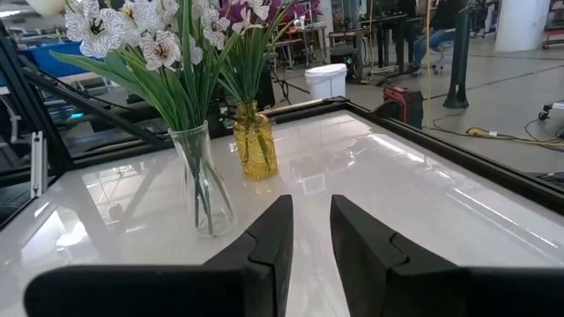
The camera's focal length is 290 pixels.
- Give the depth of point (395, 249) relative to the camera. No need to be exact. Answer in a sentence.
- It's about 64 mm away.
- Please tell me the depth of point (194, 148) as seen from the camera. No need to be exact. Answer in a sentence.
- I'd estimate 331 mm.
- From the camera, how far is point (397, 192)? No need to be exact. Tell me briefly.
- 386 mm.
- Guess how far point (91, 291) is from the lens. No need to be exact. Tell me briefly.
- Roughly 33 mm.
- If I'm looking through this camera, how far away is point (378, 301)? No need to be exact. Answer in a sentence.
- It's 68 mm away.
